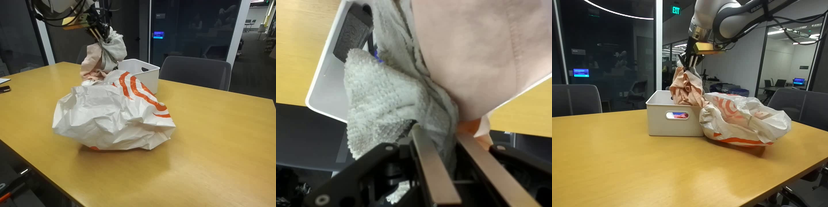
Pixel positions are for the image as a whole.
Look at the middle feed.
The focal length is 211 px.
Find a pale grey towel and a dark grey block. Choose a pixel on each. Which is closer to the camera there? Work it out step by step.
Pale grey towel: pixel (382, 94), depth: about 14.3 cm
Dark grey block: pixel (352, 33), depth: about 41.3 cm
Comparison: 14.3 < 41.3
Answer: pale grey towel
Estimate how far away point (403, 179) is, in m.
0.12
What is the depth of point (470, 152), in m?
0.11
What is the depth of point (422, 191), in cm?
8.7
